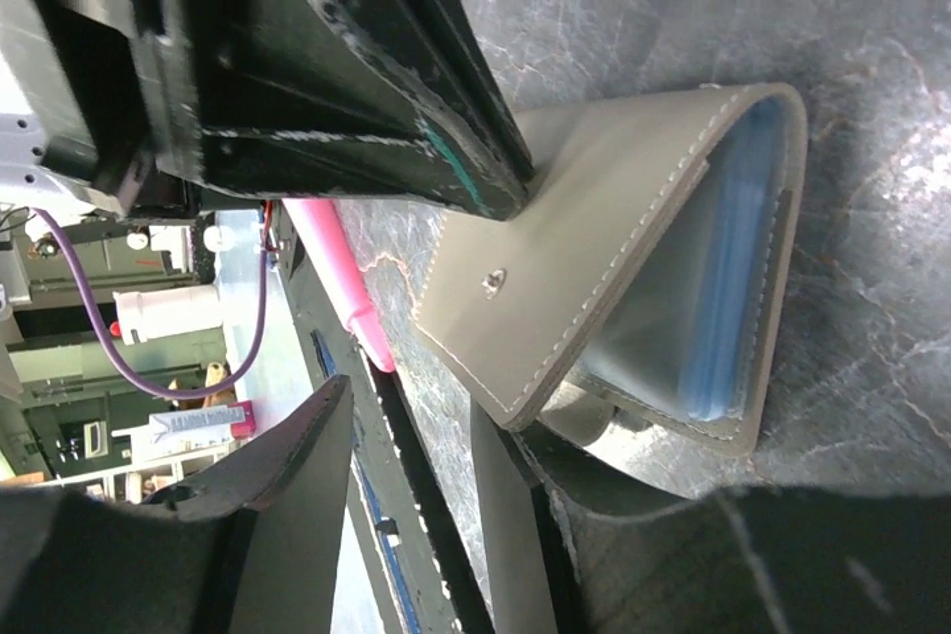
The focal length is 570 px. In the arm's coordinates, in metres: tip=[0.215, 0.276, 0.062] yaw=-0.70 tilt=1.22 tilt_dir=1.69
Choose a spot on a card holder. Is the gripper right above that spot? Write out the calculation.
Card holder: pixel (610, 293)
Going straight down, the gripper lands at: (574, 359)
Offset right in the image: about 0.055 m
Offset up in the image: about 0.029 m
Image right, in the arm's axes = (cos(yaw), sin(yaw)) = (cos(-0.70), sin(-0.70)) = (0.765, -0.644)
Image up, in the arm's axes = (-sin(yaw), cos(yaw)) = (0.644, 0.765)
Move = offset right * image right + offset up * image up = 0.055 * (0.765, -0.644) + 0.029 * (0.644, 0.765) = (0.061, -0.013) m
Target = tip + move = (0.215, 0.276) + (0.061, -0.013) = (0.276, 0.263) m
Distance to move = sqrt(0.061^2 + (-0.013)^2) = 0.062 m
Lined up (within 0.02 m)? 0.062 >= 0.02, so no
